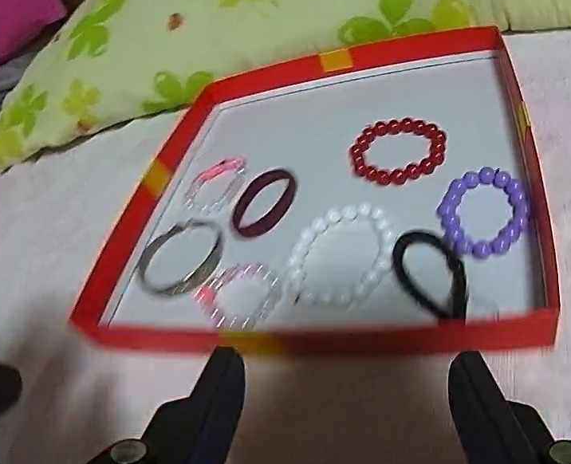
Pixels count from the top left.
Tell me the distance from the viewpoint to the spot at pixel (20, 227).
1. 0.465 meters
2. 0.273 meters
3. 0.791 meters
1
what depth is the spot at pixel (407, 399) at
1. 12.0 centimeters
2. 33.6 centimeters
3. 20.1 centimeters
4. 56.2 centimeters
3
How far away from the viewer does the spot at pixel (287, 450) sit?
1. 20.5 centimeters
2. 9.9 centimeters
1
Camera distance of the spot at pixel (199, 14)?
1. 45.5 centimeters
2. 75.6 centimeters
1
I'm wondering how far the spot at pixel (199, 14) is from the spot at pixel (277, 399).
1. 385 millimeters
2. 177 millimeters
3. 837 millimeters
1
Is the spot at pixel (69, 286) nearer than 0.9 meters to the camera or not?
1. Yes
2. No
1
